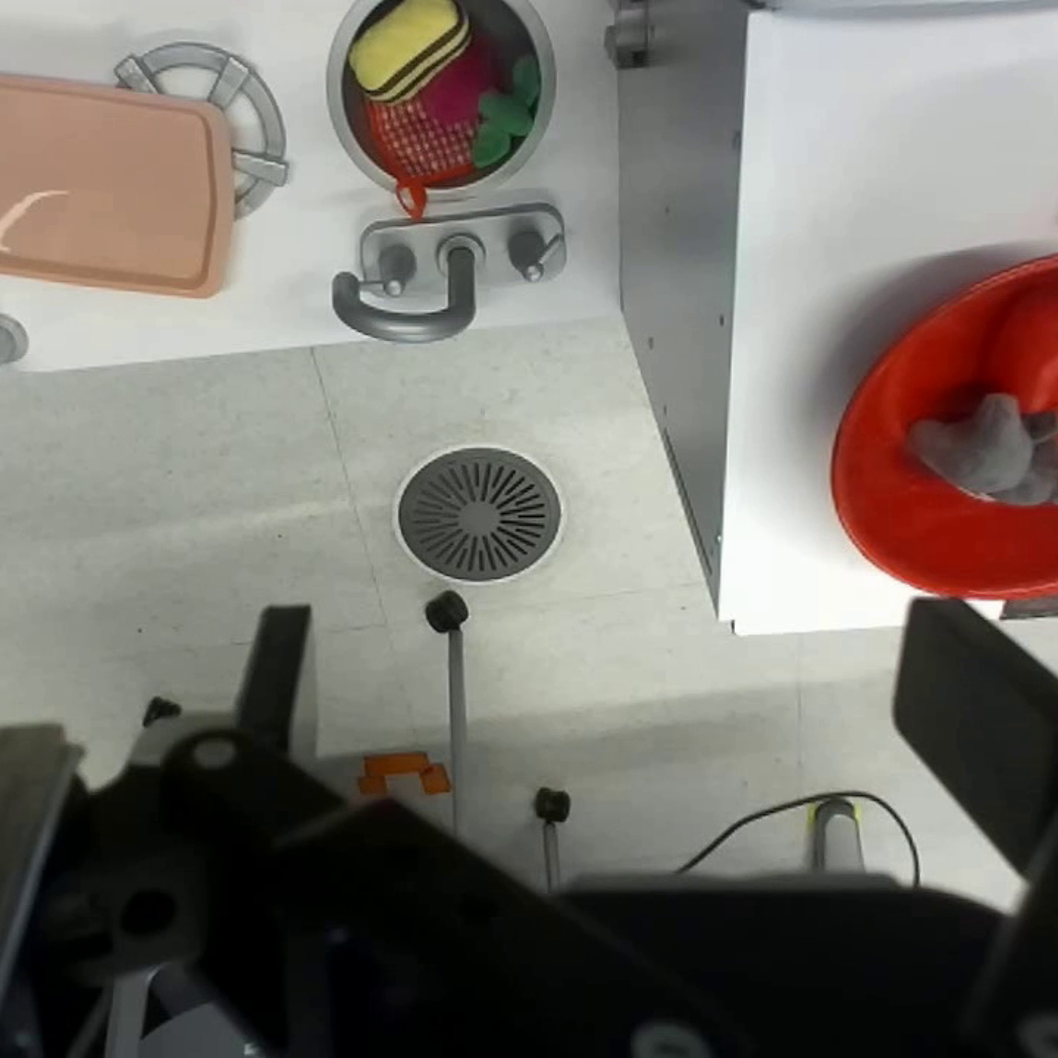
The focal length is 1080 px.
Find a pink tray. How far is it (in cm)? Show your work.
Position in the image: (81, 177)
Edge pixels: (63, 281), (85, 83)
Span in pixels = sqrt((85 - 63)^2 + (281 - 83)^2) = 199 px
Real span: about 15.2 cm
Depth = focal length * real span / span in pixels = 1080 * 15.2 / 199 = 82.5 cm
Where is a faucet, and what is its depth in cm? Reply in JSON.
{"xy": [428, 326], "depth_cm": 73.2}
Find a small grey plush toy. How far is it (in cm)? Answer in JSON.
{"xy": [999, 451], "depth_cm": 45.4}
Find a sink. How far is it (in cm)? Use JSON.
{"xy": [553, 135], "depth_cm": 80.1}
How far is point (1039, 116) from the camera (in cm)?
41.2
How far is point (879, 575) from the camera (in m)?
0.544
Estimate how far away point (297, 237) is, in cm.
85.2
